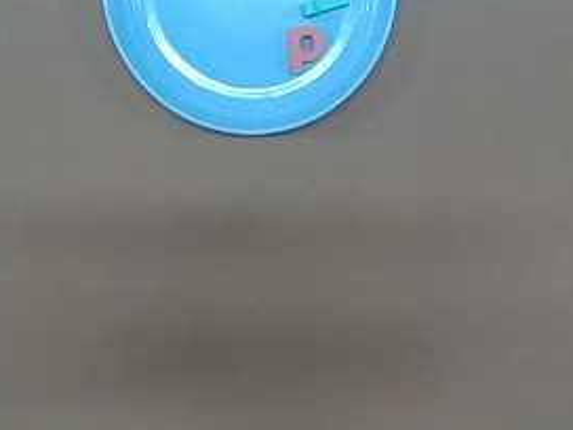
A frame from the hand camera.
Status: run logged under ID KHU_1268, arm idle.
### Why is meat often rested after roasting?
So it keeps its juices

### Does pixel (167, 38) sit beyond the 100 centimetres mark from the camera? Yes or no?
No

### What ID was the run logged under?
KHU_1268

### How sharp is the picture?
Somewhat soft and grainy

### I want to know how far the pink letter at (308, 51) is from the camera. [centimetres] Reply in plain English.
The distance from the camera to the pink letter at (308, 51) is 58.1 centimetres.

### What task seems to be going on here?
It looks like small letter pieces are being placed on or picked from a plate.

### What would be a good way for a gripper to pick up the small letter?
Pinch it gently by its sides

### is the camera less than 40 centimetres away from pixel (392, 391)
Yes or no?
No

